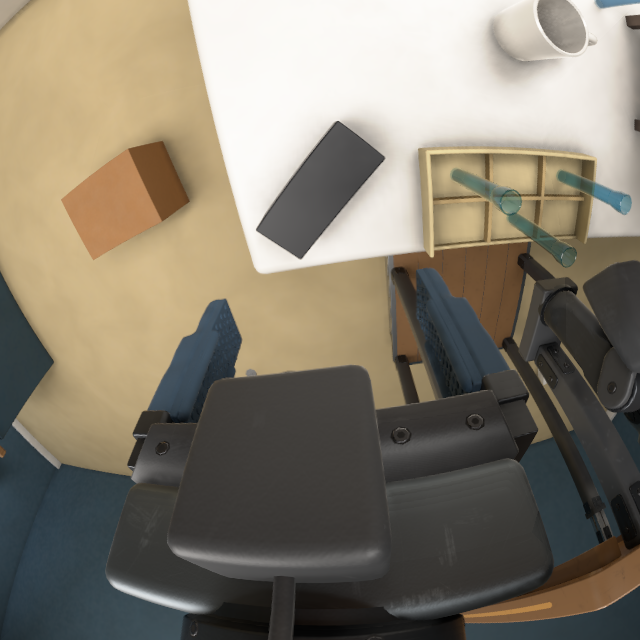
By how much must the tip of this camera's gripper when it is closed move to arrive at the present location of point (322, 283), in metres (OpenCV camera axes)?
(0.008, -0.139, 1.091)

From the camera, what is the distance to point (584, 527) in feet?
4.470

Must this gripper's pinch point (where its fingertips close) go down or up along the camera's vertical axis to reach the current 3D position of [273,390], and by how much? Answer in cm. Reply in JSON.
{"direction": "down", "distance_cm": 1.9}

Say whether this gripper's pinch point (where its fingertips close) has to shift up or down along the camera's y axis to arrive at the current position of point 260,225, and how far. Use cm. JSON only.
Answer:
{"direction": "up", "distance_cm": 8.3}

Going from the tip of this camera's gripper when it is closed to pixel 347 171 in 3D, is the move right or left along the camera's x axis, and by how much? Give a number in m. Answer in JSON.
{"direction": "right", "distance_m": 0.023}

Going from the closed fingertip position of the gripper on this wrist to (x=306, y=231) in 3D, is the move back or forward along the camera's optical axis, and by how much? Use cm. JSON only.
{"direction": "forward", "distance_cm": 13.3}

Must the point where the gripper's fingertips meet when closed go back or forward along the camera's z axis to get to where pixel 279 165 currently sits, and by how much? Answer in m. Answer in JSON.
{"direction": "forward", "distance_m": 0.144}

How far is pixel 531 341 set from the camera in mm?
291

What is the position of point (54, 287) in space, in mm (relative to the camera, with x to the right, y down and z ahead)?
(-1406, -172, 1237)

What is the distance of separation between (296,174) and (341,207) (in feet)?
0.169

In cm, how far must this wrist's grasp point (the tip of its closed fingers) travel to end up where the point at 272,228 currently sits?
16.0

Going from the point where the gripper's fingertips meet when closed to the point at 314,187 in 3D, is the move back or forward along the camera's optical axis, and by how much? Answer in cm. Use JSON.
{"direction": "forward", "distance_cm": 10.8}

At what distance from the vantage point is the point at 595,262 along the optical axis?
1.138m

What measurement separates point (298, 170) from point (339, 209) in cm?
5.2

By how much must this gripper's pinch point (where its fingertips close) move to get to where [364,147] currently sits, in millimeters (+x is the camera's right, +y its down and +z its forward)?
(37, -144, 85)

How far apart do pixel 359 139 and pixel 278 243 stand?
0.125 m

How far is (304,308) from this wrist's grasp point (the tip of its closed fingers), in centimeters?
116.3

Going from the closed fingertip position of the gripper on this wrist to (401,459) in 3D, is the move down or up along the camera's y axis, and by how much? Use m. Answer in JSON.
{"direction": "down", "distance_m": 0.036}

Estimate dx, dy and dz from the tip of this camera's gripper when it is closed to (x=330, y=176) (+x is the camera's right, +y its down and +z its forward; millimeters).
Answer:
(8, -121, 101)

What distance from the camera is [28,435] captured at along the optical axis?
224.1cm
